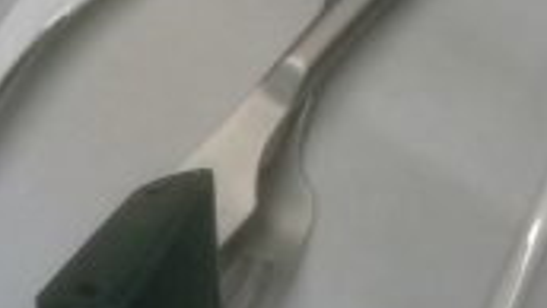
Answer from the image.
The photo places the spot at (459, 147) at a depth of 171 mm.
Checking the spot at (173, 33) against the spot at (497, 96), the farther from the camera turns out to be the spot at (173, 33).
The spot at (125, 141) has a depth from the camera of 198 mm.
